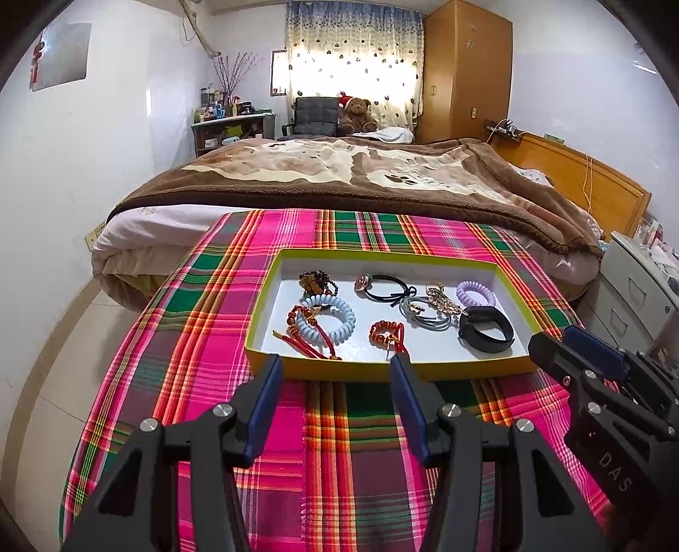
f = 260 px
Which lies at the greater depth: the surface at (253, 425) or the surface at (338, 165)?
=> The surface at (338, 165) is the farther one.
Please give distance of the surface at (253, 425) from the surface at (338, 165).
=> About 107.0 centimetres, straight-line.
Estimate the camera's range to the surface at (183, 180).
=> The surface at (183, 180) sits about 64.2 centimetres away.
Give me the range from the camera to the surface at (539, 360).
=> Roughly 11.1 centimetres from the viewpoint.
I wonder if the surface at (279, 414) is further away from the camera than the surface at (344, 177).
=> No.
